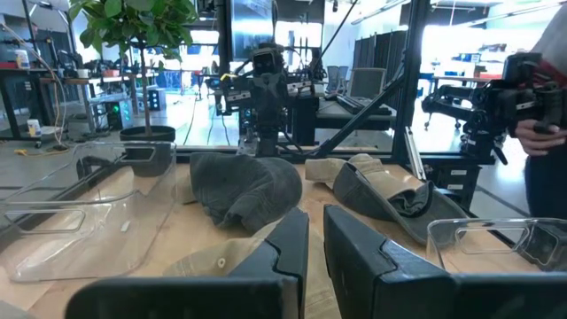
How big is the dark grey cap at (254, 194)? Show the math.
Real size: about 18.3 cm
Edges: (191, 190), (300, 197)
Apparent size = sqrt((300 - 191)^2 + (197 - 190)^2) = 109 px
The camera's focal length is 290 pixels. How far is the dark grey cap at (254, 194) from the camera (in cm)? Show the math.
Distance from the camera = focal length * real size / apparent size = 290 * 18.3 / 109 = 48.7 cm
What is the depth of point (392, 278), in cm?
5.5
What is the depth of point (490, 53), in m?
4.030
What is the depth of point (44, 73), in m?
3.760
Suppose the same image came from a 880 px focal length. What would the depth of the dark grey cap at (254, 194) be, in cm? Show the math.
Distance from the camera = focal length * real size / apparent size = 880 * 18.3 / 109 = 147.7 cm
